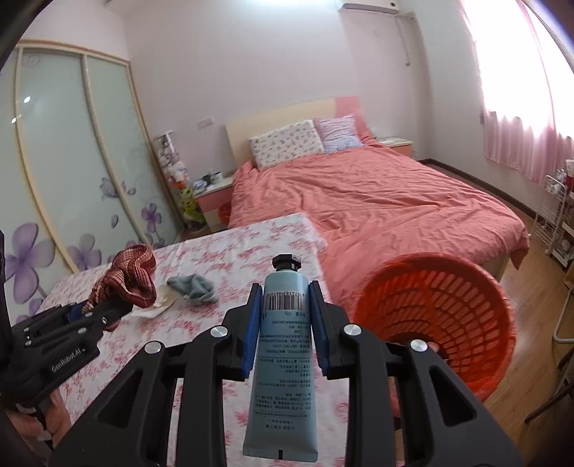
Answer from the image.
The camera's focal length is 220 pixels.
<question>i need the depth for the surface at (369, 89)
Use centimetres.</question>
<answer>203.0 cm</answer>
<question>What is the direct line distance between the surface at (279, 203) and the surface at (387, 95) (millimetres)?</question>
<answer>2114 mm</answer>
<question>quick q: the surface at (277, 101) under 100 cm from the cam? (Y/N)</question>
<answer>N</answer>
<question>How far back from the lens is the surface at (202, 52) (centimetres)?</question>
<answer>159.8 cm</answer>
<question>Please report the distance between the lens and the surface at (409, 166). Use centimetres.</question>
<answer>135.2 cm</answer>
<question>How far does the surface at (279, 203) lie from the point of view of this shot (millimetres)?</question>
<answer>1280 mm</answer>
